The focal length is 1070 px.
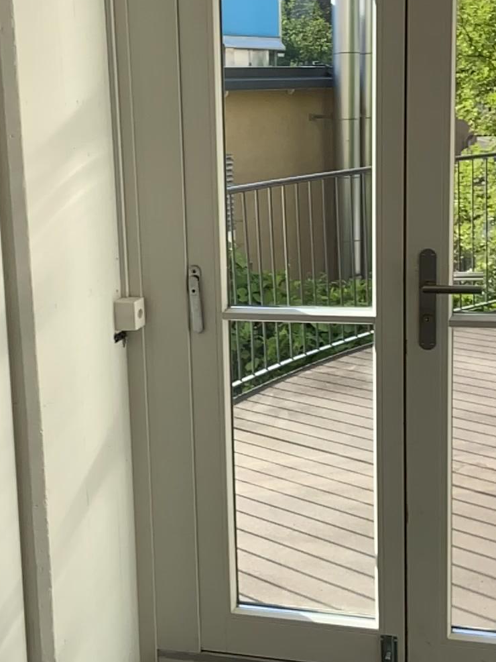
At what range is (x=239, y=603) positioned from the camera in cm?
279

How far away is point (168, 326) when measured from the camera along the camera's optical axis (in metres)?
2.63

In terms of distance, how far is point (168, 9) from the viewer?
2456mm

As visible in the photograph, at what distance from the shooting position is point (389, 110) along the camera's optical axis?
94.7 inches

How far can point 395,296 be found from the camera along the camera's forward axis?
2.50 metres

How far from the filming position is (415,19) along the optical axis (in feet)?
7.70

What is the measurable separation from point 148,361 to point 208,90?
0.67 m

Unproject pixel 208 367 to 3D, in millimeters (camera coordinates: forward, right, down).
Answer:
(2641, -96, 88)

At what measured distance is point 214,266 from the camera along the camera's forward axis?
8.56 ft

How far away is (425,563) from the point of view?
2614mm

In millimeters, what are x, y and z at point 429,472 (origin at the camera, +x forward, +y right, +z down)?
(2560, 428, 332)

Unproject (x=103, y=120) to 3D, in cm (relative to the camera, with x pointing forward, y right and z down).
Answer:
(248, -34, -49)

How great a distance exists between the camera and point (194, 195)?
8.40 ft

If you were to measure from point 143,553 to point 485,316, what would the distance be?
3.44 feet
